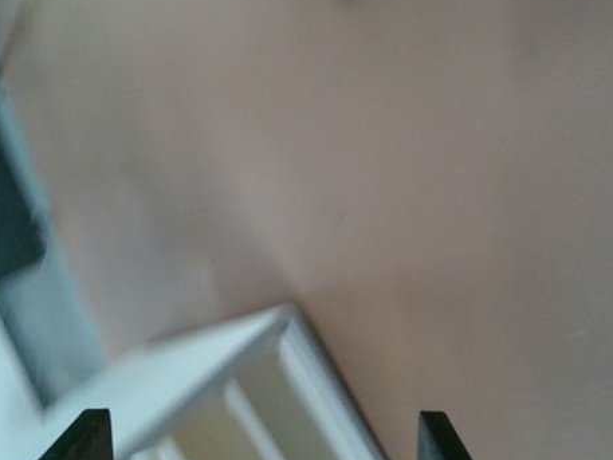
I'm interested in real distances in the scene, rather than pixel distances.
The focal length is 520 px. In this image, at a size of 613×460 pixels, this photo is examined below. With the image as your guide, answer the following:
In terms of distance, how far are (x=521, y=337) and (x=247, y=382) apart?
20.8 centimetres

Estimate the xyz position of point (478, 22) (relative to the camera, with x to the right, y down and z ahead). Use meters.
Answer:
(0.087, -0.105, 0.266)

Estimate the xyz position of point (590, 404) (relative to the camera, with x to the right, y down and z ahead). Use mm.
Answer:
(173, 106, 314)

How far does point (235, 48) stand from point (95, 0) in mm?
166

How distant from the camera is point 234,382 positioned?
15.68 inches

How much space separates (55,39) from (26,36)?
59mm

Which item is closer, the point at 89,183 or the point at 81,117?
the point at 81,117

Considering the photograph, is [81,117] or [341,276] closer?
[341,276]

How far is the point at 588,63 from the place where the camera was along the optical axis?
24.3 centimetres

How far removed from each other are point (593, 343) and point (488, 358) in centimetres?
6.9

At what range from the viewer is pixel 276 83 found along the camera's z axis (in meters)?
0.36

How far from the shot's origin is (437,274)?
34.5 centimetres

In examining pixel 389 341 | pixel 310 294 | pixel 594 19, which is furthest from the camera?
pixel 310 294

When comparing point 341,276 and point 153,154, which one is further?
point 153,154

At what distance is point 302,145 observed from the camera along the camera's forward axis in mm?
373

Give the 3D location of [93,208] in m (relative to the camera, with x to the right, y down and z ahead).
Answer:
(-0.254, -0.025, 0.614)

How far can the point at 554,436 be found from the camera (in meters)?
0.34

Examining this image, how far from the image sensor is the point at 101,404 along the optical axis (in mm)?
522

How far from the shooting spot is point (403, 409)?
1.389 feet

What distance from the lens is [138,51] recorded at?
1.450ft

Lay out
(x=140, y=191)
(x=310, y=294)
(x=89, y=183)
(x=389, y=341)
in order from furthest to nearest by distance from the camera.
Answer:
1. (x=89, y=183)
2. (x=140, y=191)
3. (x=310, y=294)
4. (x=389, y=341)

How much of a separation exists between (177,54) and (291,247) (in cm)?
17.9

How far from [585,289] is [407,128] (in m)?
0.14
